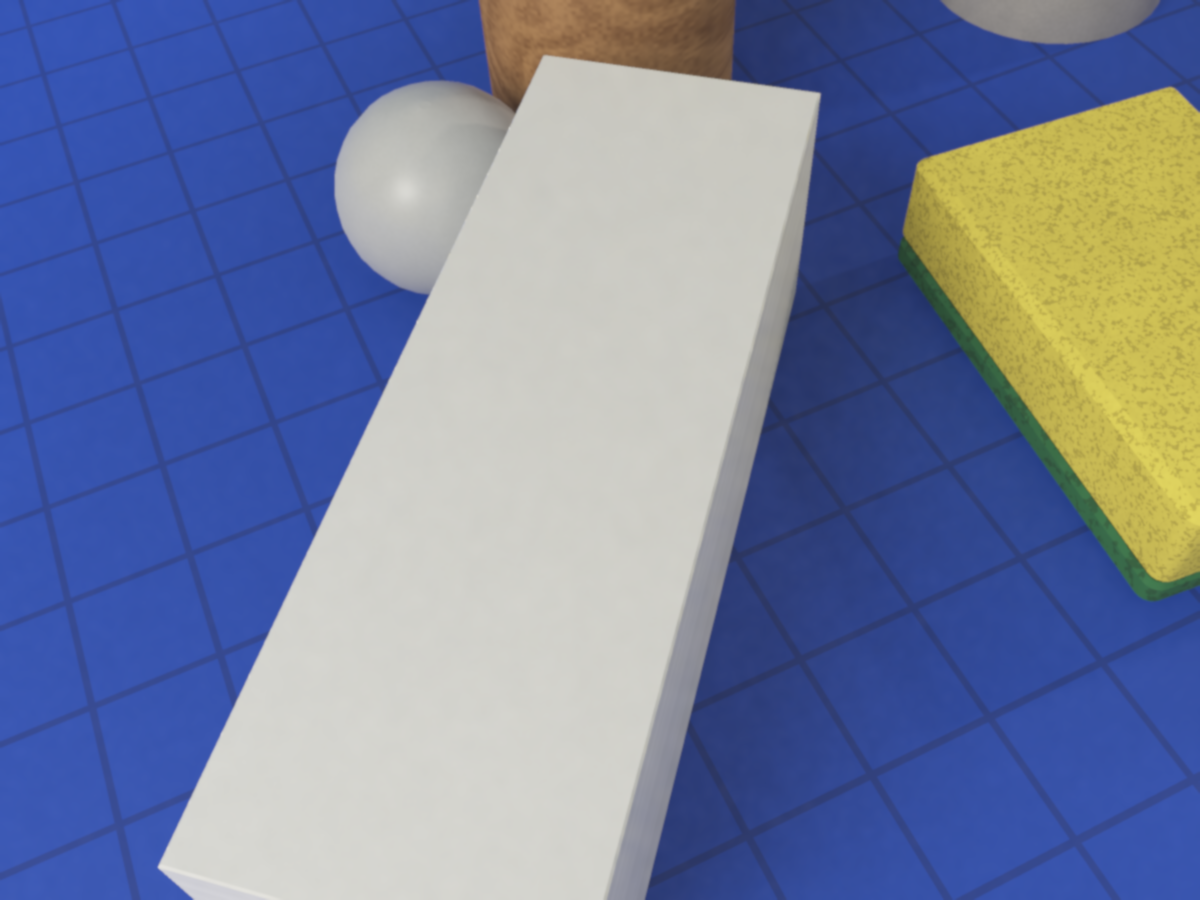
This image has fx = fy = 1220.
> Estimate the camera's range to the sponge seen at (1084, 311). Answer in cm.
21.4
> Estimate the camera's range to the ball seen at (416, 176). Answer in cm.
22.7
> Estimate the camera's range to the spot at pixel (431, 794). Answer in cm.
14.4
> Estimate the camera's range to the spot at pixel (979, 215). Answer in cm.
22.9
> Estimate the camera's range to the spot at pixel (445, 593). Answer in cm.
16.0
